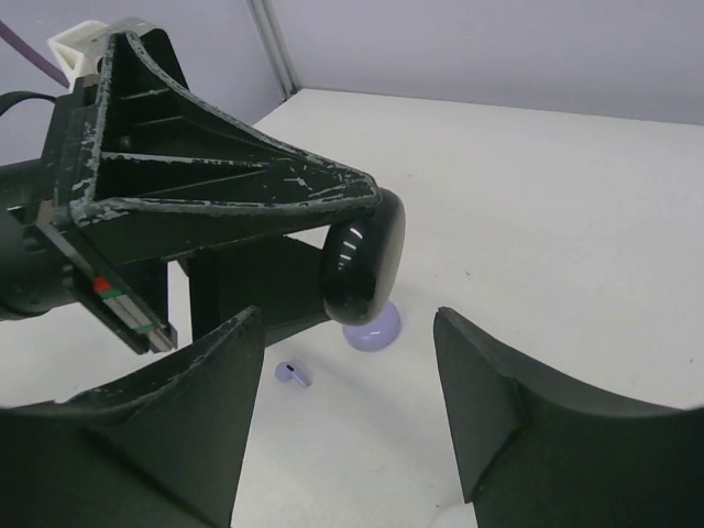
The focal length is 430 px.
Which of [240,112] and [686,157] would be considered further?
[240,112]

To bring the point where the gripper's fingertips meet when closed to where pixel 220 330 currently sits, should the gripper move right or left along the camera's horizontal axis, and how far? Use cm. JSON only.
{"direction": "left", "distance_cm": 3.6}

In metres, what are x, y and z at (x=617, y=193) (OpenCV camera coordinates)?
(0.256, -0.072, 0.412)

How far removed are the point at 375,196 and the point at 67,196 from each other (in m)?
0.082

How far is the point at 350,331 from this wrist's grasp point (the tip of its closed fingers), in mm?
208

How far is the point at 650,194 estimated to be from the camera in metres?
0.400

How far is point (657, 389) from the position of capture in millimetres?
279

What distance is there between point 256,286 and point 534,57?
0.515 meters

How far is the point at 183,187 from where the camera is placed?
0.129m

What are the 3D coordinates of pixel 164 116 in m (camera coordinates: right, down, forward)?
(-0.066, -0.052, 0.148)

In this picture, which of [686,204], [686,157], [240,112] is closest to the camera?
[686,204]

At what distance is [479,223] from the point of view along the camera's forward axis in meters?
0.428

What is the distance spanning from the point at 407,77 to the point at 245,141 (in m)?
0.590

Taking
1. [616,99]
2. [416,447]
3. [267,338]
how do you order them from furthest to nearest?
[616,99] → [416,447] → [267,338]

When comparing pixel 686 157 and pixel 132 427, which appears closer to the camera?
pixel 132 427

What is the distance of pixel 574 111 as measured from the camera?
0.541m

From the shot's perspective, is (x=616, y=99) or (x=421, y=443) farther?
(x=616, y=99)

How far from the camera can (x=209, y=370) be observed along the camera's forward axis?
94 mm

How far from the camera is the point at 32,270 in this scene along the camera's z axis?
0.472ft

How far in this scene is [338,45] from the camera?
2.309ft

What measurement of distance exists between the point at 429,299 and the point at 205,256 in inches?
9.23

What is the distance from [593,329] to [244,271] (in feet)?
0.886

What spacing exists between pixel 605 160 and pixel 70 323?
61.1 cm

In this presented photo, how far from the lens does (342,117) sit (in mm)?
666

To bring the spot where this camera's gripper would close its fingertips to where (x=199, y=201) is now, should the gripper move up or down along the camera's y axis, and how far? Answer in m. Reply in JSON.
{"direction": "up", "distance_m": 0.035}

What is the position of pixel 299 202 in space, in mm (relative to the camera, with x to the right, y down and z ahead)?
(-16, -19, 124)

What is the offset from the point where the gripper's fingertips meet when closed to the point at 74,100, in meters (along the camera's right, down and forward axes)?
(-0.100, -0.078, 0.004)
